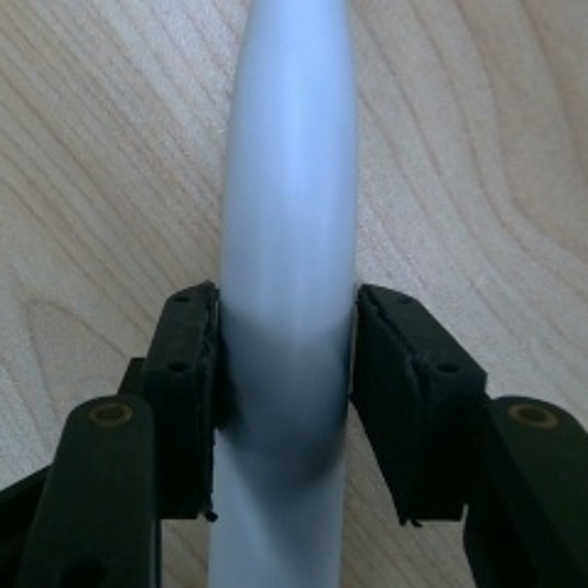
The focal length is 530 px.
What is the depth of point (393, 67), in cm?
10.8
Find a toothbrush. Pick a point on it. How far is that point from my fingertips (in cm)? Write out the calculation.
Where the fingertips would meet: pixel (283, 324), depth ≈ 11.2 cm
Toothbrush: pixel (290, 189), depth ≈ 8.2 cm
Forward = object depth - fingertip depth = 8.2 - 11.2 = -3.0 cm
Right of the fingertips ≈ -0.1 cm
Down from the fingertips ≈ -2.3 cm
Total distance = √(forward² + right² + down²) = √((-3.0)² + (-0.1)² + (-2.3)²) = 3.8 cm
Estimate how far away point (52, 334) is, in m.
0.113
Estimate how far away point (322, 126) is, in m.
0.083
